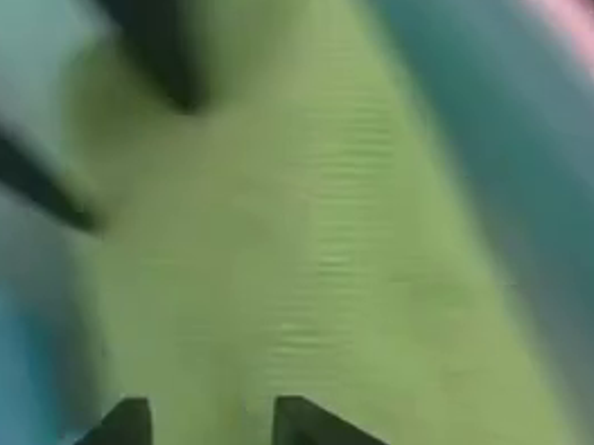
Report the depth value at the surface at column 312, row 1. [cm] The estimated depth of the surface at column 312, row 1 from the camera is 15.8 cm.
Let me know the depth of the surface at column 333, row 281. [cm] In camera coordinates, the surface at column 333, row 281 has a depth of 13.8 cm.
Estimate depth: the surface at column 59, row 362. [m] Measured from the camera, the surface at column 59, row 362 is 0.170 m away.
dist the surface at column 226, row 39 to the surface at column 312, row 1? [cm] A string stretched from the surface at column 226, row 39 to the surface at column 312, row 1 would measure 1.9 cm.
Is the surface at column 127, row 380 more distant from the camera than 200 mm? No
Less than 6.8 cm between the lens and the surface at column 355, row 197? No
